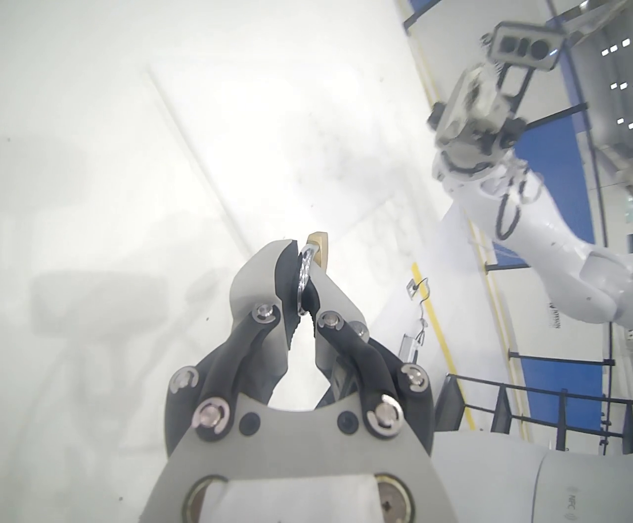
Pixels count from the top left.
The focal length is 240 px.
[request] What's nearer the camera in this picture, the point at (467, 444) or the point at (191, 140)? Reply in plain English.
[reply] The point at (191, 140), I think.
[request] how far is it the point at (333, 49) to the point at (74, 304)
Reply in plain English.
[reply] They're about 41.4 centimeters apart.
[request] Okay, the point at (274, 428) versus the point at (333, 49): which one's closer to the camera? Reply in plain English.
[reply] The point at (274, 428), it seems.
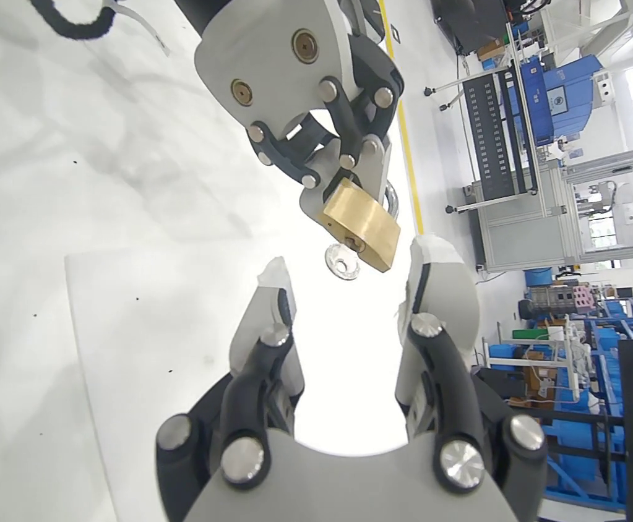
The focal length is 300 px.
[request] What's nearer the camera in this picture, the point at (388, 25) or the point at (130, 44)? Reply in plain English.
[reply] The point at (130, 44), I think.
[request] how far is it the point at (388, 25) to the point at (494, 242)
Reply in plain English.
[reply] They're about 212.8 centimeters apart.
[request] Okay, the point at (450, 51) versus the point at (449, 228): which one's closer to the camera? Reply in plain English.
[reply] The point at (449, 228), it seems.
